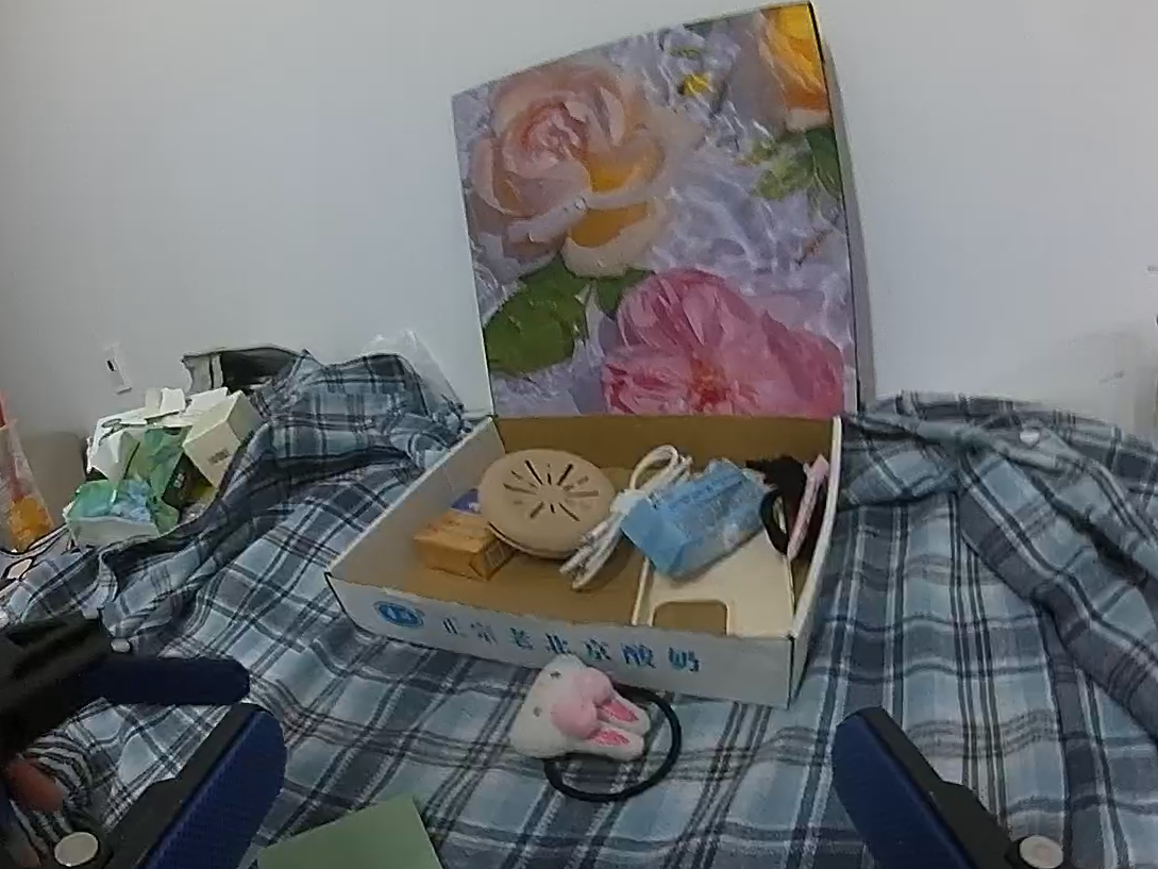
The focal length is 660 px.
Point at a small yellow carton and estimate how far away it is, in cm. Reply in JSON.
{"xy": [464, 546], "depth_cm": 36.0}
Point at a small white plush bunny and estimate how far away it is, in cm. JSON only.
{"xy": [579, 716], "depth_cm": 23.2}
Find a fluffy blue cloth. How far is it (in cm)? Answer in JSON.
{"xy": [701, 508], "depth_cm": 30.6}
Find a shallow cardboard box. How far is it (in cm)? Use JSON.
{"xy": [589, 636], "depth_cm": 25.8}
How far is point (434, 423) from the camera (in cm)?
51.5
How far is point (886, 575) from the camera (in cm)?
28.6
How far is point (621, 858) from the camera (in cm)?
20.0
